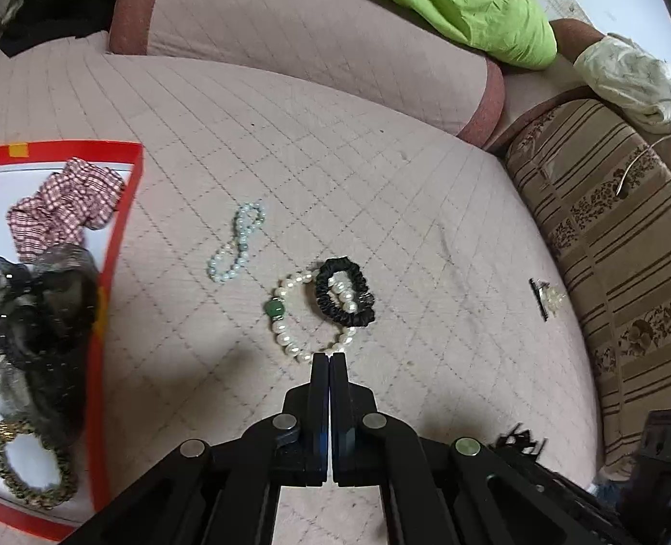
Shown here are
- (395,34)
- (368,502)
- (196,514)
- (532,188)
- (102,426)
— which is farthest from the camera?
(532,188)

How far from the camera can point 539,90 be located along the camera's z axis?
470 mm

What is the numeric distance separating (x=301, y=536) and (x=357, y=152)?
366mm

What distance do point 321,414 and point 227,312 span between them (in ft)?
0.39

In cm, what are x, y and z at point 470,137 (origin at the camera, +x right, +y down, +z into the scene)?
(29.7, -29.8, 55.5)

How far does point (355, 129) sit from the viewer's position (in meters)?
0.36

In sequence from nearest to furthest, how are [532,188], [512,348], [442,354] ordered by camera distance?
[442,354], [512,348], [532,188]

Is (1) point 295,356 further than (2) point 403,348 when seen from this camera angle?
No

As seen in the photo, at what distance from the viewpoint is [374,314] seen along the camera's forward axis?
222 mm

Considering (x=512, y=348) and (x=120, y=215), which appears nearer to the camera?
(x=120, y=215)

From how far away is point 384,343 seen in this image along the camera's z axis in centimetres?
22.0

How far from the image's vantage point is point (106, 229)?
6.22 inches

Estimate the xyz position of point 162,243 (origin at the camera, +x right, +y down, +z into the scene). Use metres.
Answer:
(-0.120, -0.021, 0.181)

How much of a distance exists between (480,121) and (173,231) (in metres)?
0.61

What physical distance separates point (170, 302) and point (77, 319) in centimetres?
7.1

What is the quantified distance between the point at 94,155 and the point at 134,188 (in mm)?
53

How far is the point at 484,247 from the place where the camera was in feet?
1.15

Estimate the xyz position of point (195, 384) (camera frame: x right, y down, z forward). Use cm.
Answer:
(-8.1, 6.4, 14.9)

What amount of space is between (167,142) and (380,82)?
0.38 m

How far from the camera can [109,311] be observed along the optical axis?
143mm

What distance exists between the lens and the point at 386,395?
0.20 m

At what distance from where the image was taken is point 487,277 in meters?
0.32

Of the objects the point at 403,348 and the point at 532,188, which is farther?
the point at 532,188
